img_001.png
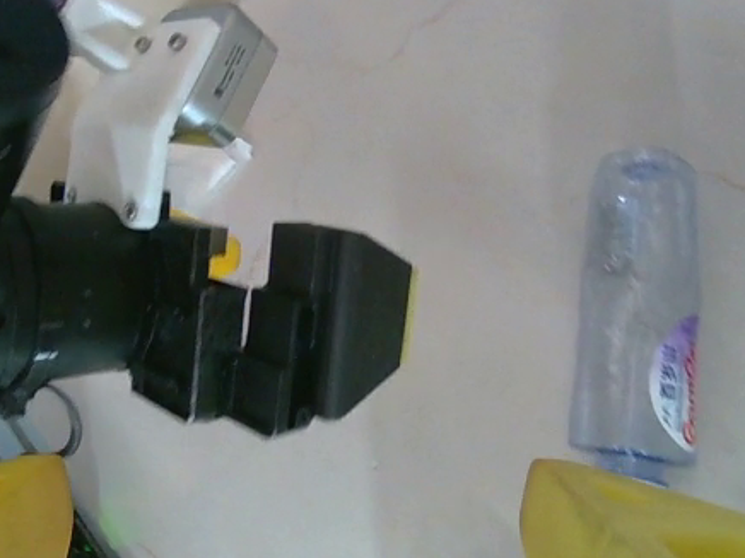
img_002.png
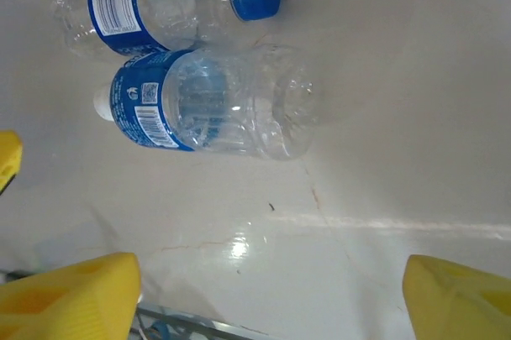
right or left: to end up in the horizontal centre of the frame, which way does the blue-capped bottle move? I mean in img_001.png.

left

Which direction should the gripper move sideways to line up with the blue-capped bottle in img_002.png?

left

